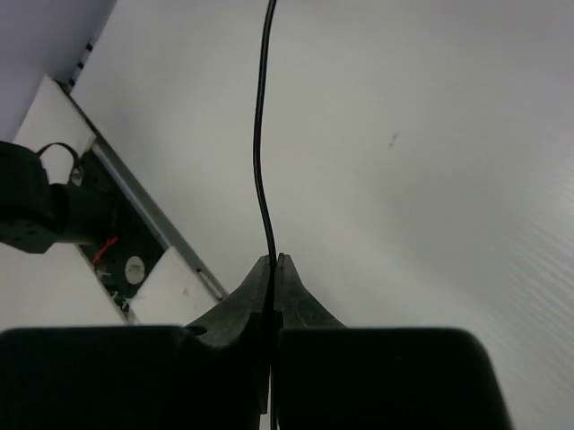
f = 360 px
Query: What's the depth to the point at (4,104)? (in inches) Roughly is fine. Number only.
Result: 20
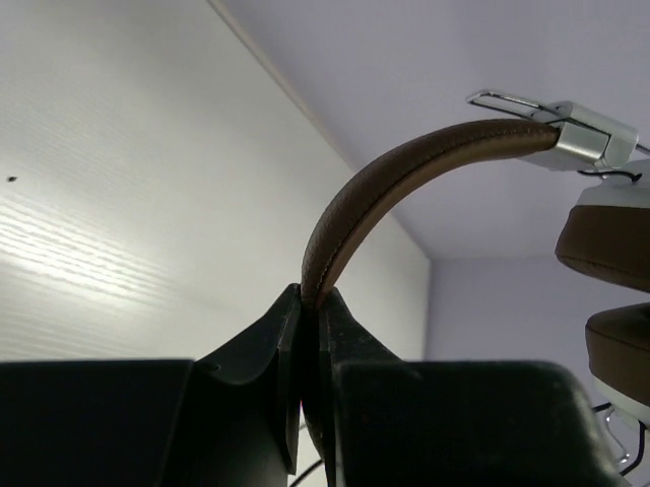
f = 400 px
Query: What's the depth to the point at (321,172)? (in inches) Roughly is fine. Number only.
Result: 22
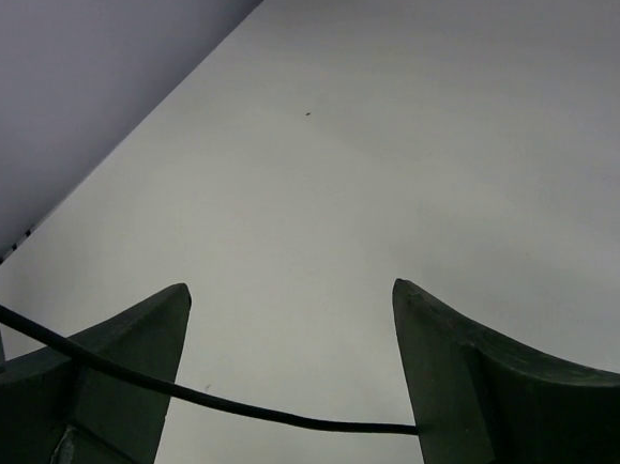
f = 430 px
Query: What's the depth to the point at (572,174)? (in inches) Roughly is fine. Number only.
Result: 12
